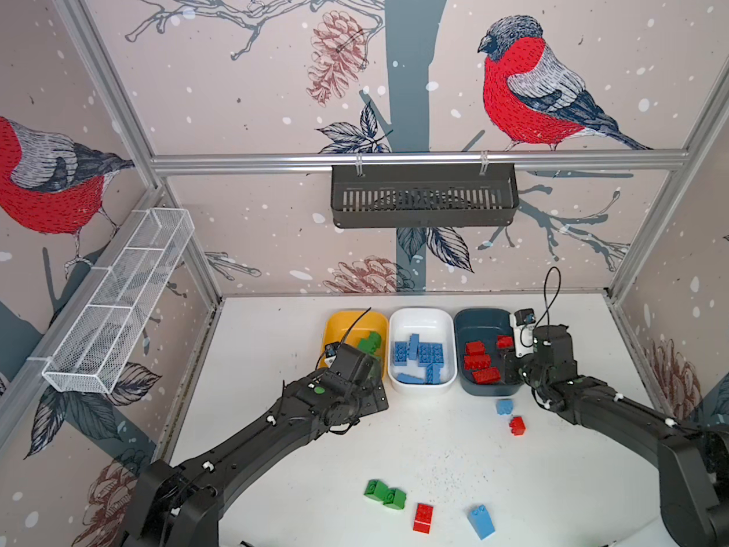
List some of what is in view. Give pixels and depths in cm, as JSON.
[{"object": "red lego brick", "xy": [422, 522], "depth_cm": 82.3}, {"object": "red lego brick", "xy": [487, 376], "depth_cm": 102.8}, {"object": "green lego brick", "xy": [375, 489], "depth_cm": 85.0}, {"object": "red square lego brick", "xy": [473, 348], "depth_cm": 107.6}, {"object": "white wire mesh basket", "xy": [86, 360], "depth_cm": 70.8}, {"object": "green lego brick", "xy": [395, 498], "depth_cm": 83.7}]
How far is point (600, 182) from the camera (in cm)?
100.8
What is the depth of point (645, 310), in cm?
113.3
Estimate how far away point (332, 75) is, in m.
0.85
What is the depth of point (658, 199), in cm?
102.4
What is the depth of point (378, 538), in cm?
81.7
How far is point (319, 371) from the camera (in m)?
0.67
